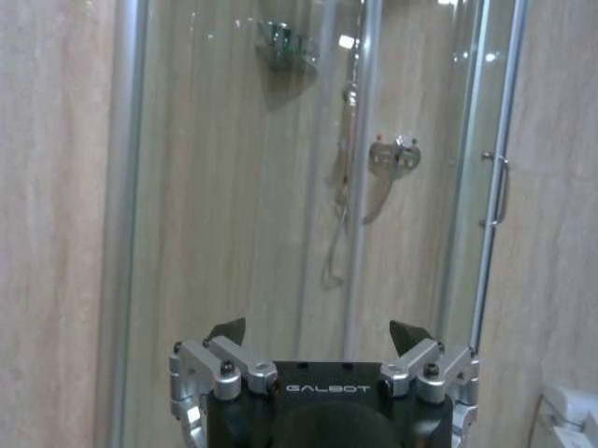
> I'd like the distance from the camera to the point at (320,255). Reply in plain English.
About 1.361 m from the camera.
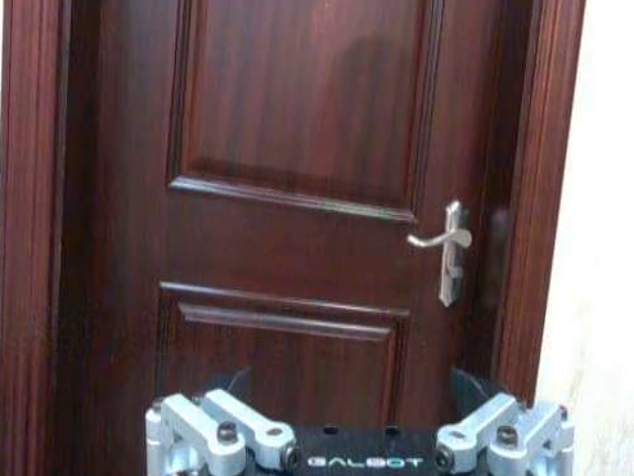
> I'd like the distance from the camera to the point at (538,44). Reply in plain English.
About 0.678 m from the camera.
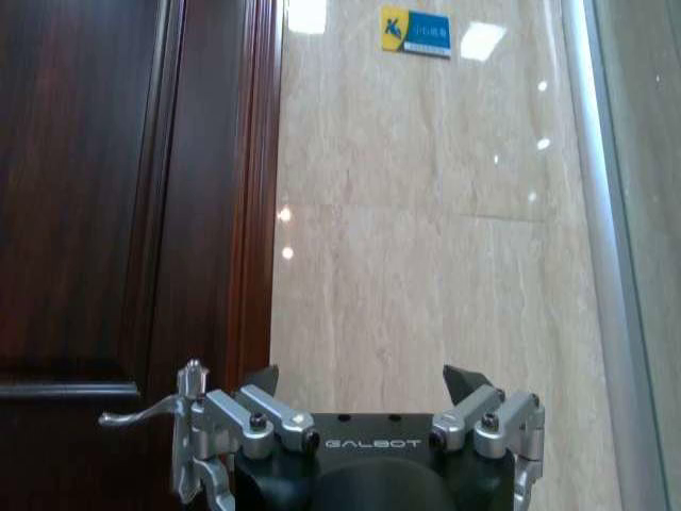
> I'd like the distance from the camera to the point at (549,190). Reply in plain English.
About 0.636 m from the camera.
